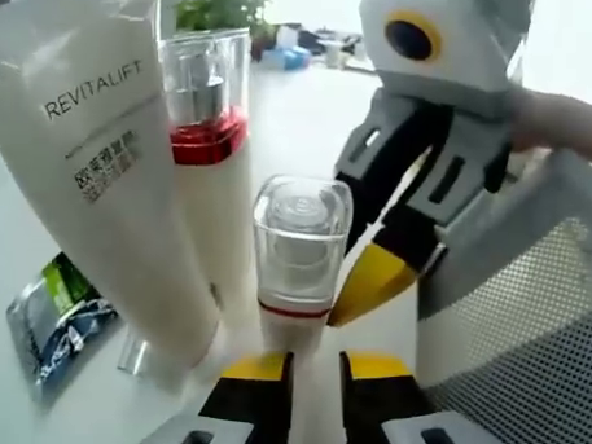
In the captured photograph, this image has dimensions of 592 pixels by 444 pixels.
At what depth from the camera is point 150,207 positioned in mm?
72

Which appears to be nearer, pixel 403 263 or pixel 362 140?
pixel 403 263

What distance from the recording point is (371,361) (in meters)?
0.092

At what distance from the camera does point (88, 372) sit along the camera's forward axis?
0.127 m

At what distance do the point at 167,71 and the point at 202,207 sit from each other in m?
0.053

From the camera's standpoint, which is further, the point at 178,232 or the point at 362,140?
the point at 362,140

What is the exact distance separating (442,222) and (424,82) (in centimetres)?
6.7

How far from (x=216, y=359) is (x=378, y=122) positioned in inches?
6.71

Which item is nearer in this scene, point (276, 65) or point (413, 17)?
point (413, 17)

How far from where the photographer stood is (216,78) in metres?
0.088

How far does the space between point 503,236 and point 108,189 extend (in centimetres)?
22.0

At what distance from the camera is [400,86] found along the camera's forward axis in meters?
0.126

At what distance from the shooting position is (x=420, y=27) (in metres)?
0.081

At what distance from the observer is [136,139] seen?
2.45 inches

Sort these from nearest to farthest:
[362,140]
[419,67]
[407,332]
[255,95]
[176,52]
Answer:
[176,52] < [419,67] < [362,140] < [407,332] < [255,95]

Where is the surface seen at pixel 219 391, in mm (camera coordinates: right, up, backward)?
(-25, -53, -72)

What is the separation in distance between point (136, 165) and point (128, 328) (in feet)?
0.497

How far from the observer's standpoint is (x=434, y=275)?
20.2 cm

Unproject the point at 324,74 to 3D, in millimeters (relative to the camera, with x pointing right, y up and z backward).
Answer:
(82, 445, -741)

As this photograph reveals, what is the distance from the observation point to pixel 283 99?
0.517 m

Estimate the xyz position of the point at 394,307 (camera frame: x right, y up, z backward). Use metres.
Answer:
(0.073, -0.063, -0.188)

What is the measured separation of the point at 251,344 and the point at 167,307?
91 mm

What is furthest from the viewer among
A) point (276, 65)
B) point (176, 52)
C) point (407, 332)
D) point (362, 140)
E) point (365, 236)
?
point (276, 65)
